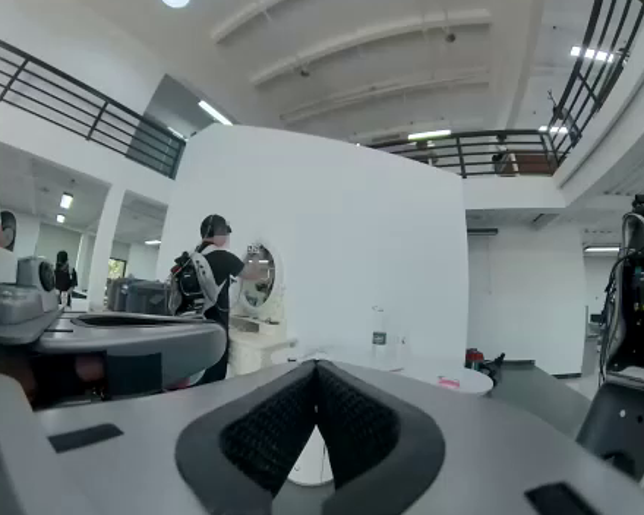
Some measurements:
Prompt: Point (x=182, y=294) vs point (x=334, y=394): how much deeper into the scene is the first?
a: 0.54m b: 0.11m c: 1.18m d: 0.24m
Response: c

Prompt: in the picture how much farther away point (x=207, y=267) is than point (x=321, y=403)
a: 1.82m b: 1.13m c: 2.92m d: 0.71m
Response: b

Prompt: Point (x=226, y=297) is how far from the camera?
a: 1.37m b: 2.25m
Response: a

